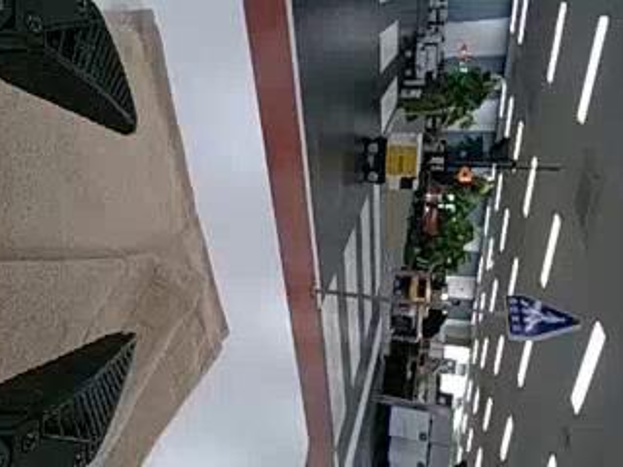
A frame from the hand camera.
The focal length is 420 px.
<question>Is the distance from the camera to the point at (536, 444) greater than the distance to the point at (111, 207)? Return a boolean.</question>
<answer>true</answer>
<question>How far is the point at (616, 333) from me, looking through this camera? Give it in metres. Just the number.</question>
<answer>4.05</answer>
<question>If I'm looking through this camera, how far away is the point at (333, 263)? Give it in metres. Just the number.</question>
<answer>4.38</answer>
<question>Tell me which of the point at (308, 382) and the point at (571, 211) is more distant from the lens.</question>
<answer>point at (571, 211)</answer>
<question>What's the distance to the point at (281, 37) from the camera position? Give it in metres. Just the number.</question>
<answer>2.74</answer>
